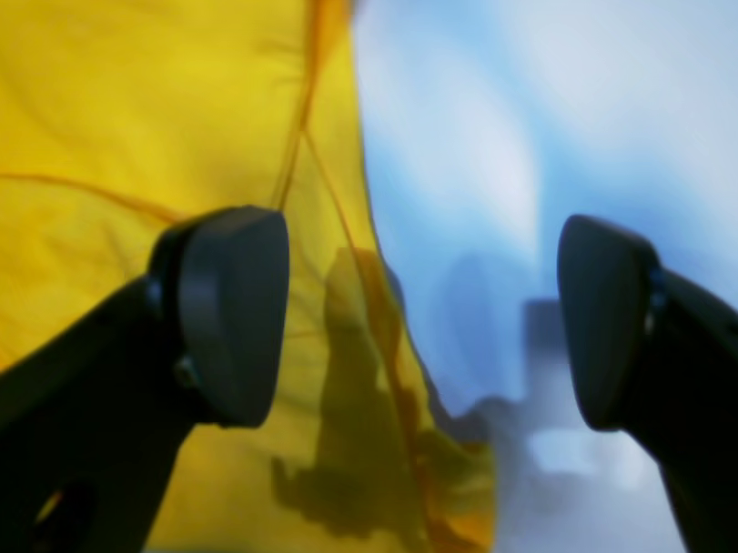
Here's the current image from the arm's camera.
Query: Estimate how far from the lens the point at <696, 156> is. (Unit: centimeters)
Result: From the viewpoint of this photo, the point at <696, 156> is 13.0 centimetres away.
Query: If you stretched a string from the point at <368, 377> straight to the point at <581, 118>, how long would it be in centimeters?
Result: Straight-line distance, the point at <368, 377> to the point at <581, 118>: 10.5 centimetres.
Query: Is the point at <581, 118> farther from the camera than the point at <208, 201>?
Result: No
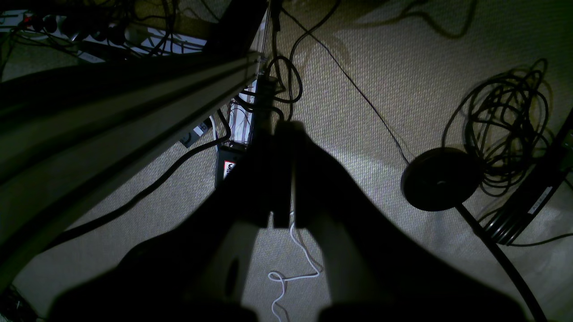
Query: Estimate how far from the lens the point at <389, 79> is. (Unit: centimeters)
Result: From the viewpoint of this photo, the point at <389, 79> is 59.9 centimetres away.
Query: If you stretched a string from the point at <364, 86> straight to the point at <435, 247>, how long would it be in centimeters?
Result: Straight-line distance, the point at <364, 86> to the point at <435, 247>: 62.3 centimetres.
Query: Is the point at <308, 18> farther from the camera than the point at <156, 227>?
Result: No
